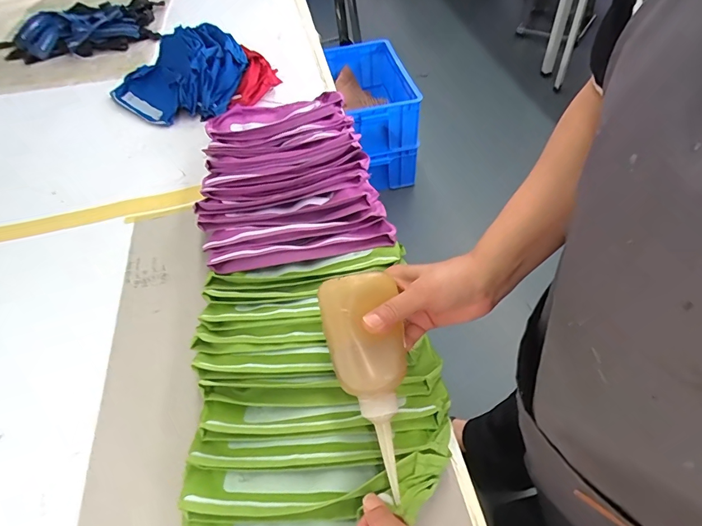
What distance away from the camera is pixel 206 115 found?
0.854 metres

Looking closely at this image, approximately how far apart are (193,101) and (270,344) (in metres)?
0.598

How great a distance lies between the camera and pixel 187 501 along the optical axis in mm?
387

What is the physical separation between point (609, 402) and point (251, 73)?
83.1 centimetres

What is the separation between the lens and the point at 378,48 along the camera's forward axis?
1919 mm

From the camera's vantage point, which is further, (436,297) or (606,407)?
(436,297)

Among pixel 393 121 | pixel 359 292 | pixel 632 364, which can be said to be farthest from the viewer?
pixel 393 121

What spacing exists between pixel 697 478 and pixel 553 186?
8.99 inches

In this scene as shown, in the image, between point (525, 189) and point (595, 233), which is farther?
point (525, 189)

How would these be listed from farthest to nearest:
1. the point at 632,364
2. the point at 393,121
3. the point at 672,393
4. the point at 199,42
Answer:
the point at 393,121
the point at 199,42
the point at 632,364
the point at 672,393

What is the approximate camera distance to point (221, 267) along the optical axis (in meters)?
0.536

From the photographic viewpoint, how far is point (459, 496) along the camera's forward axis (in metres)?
0.393

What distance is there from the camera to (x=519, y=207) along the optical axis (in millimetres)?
366

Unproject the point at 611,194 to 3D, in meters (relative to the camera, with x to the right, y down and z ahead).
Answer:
(0.125, -0.033, 0.205)

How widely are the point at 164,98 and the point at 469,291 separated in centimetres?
82.0

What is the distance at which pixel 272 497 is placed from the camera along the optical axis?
388mm

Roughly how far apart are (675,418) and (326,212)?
0.448 m

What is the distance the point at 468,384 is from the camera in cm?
111.8

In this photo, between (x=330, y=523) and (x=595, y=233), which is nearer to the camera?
(x=595, y=233)

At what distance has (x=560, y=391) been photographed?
0.300m

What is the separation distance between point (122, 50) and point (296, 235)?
932 millimetres

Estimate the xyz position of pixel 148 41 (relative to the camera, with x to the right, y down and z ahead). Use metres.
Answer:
(-0.542, -0.592, 1.136)

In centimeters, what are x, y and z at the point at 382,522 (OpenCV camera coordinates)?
(2.3, 19.2, 31.4)
